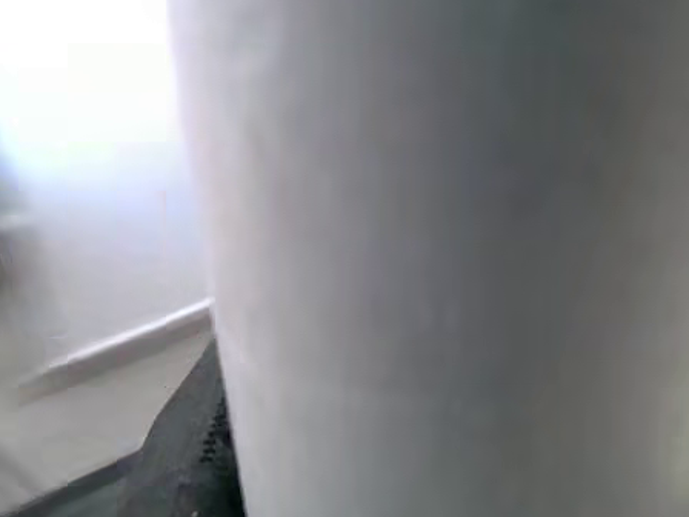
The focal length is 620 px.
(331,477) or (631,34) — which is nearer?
(631,34)

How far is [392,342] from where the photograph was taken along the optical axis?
0.185ft

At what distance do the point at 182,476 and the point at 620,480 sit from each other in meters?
0.044

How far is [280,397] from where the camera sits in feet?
0.212

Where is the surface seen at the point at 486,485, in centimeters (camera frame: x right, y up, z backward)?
(1.4, -2.2, -6.3)

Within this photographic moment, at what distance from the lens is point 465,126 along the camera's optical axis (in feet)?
0.156

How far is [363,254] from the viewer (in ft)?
0.175

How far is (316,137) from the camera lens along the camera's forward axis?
0.165ft

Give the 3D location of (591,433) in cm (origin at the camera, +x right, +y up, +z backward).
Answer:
(2.4, -1.7, -6.0)

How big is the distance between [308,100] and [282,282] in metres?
0.017

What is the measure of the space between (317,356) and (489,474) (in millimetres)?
21

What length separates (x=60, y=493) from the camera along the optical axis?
28.5 cm

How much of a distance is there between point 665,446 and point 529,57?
4.3 centimetres

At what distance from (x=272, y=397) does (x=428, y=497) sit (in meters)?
0.019

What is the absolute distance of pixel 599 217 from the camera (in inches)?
1.97

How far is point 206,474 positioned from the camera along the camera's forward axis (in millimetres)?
67

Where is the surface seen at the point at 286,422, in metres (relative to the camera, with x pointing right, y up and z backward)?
(-0.006, -0.017, -0.066)

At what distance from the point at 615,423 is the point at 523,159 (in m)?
0.029

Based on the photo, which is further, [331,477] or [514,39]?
[331,477]

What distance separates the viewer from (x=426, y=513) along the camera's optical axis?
0.065m
